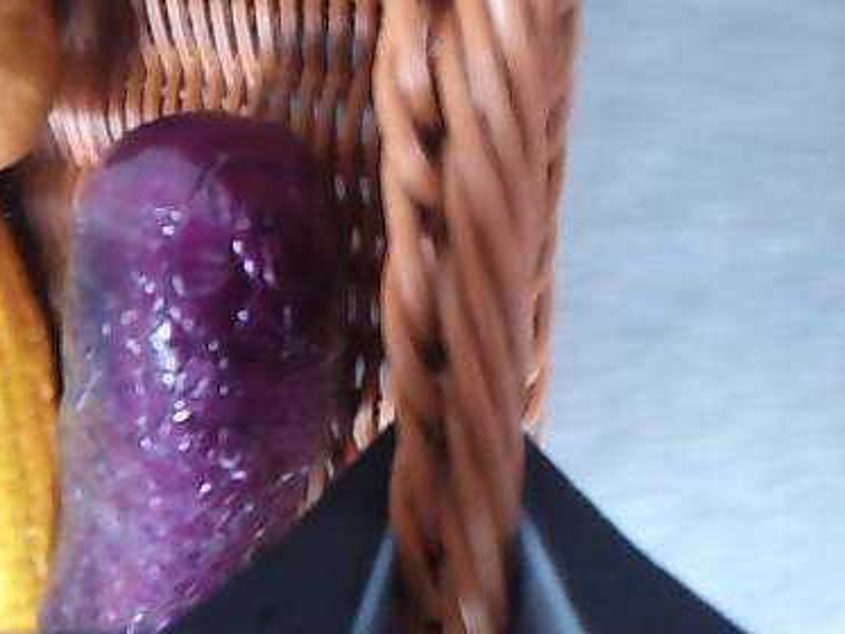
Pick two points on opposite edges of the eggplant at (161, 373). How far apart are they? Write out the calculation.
Physical size ≈ 4.1 cm
Opposite edges: (64, 367), (335, 386)
Size in the image = sqrt((335 - 64)^2 + (386 - 367)^2) = 272 px
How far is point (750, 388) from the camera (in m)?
0.257
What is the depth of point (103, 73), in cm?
20.2
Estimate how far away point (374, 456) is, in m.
0.116
